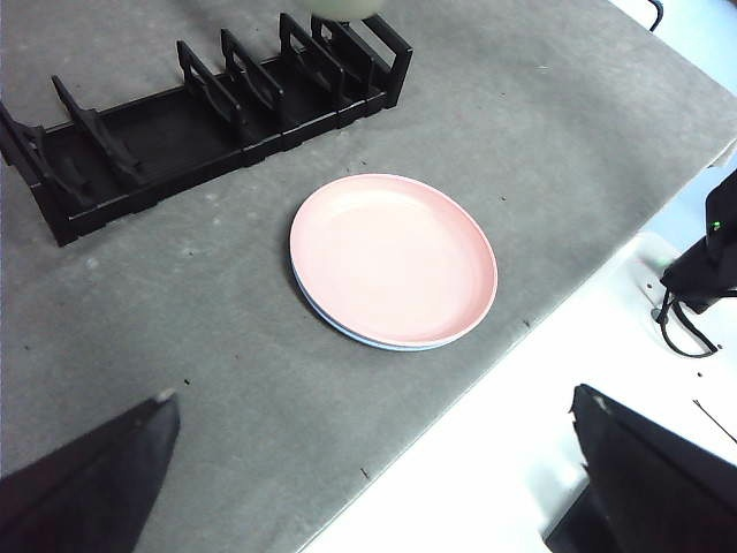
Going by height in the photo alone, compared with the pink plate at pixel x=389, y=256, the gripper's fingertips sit lower.
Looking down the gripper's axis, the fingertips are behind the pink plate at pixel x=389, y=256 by 39.1 cm.
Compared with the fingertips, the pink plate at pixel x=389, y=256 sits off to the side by 1.1 cm right.
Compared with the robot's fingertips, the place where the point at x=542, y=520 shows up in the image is lower.
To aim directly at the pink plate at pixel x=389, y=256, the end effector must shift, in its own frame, down.
